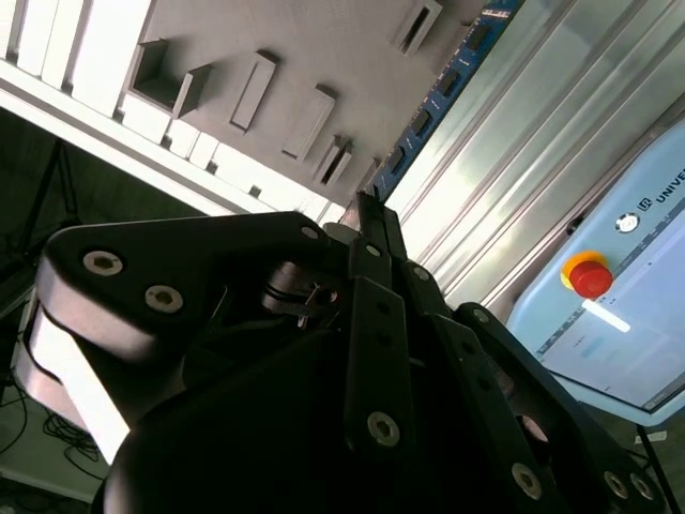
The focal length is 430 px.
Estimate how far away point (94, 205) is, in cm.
120.8
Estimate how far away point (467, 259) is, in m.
0.381
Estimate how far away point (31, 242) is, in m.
1.139
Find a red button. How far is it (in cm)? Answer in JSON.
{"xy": [591, 278], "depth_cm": 32.7}
